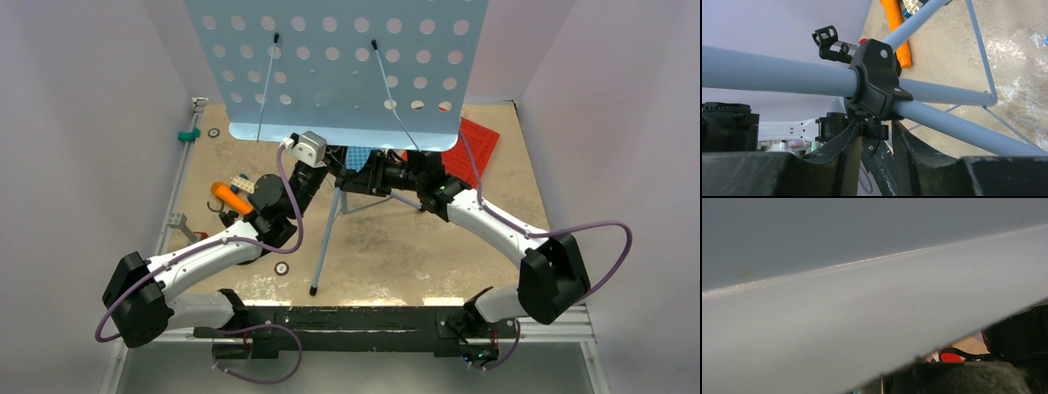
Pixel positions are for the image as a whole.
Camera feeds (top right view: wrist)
closest to claw, the black tripod hub at (875,77) or the small black knob at (875,130) = small black knob
